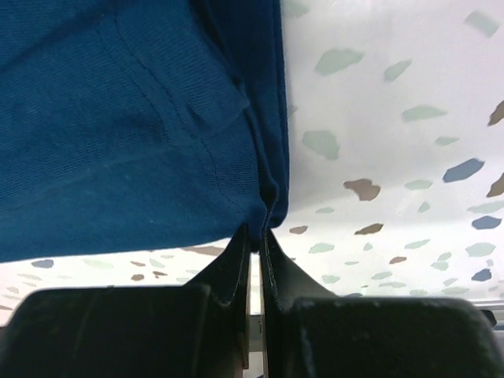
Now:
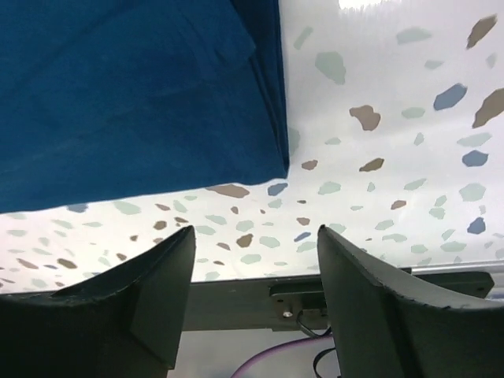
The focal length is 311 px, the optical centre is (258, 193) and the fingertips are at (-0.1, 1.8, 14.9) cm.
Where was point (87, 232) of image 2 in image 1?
[57, 283]
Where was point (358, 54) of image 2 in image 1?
[355, 132]
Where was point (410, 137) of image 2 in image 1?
[414, 205]
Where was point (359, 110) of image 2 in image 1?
[355, 183]
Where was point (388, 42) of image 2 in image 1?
[392, 119]
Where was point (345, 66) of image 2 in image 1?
[339, 143]
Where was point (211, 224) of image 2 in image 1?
[193, 276]
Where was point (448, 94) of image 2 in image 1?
[461, 167]
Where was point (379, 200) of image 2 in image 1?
[376, 257]
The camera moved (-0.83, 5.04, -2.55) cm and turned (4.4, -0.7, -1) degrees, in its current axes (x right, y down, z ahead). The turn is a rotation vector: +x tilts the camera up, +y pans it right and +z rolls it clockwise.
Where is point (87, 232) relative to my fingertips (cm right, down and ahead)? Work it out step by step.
In image 1: (57, 283)
Lens distortion: small
Corrected for the turn = (57, 283) rotated by (-4.4, 0.7, 1) degrees = (56, 305)
Parallax in y = 305 - 232 = 73 px
Pixels from centre = 305 - 193 = 112 px
Depth = (focal length * move down - pixels from centre * move ahead) / parallax = (311 * 5.04 - 112 * (-2.55)) / 73 = (1567.44 - (-285.6)) / 73 = 1853.04 / 73 = 25.4 cm
Right of the camera ≈ -14.1 cm
Down from the camera ≈ 3.2 cm
From the fingertips = (right, down, depth) - fingertips = (-14.1, 3.2, 25.4) - (-0.1, 1.8, 14.9) = (-14.0, 1.4, 10.5) cm
Would closing now pinch that exact spot? no
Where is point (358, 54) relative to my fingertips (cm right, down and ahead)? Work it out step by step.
In image 1: (355, 132)
Lens distortion: small
Corrected for the turn = (355, 132) rotated by (-4.4, 0.7, 1) degrees = (359, 158)
Parallax in y = 158 - 54 = 104 px
Pixels from centre = 158 - 193 = -35 px
Depth = (focal length * move down - pixels from centre * move ahead) / parallax = (311 * 5.04 - (-35) * (-2.55)) / 104 = (1567.44 - 89.25) / 104 = 1478.19 / 104 = 14.2 cm
Right of the camera = (x - centre x) * depth / focal length = (358 - 258) * 14.2 / 311 = 4.6 cm
Down from the camera = (y - centre y) * depth / focal length = (54 - 193) * 14.2 / 311 = -6.3 cm
From the fingertips = (right, down, depth) - fingertips = (4.6, -6.3, 14.2) - (-0.1, 1.8, 14.9) = (4.7, -8.1, -0.7) cm
Would closing now pinch that exact spot? no
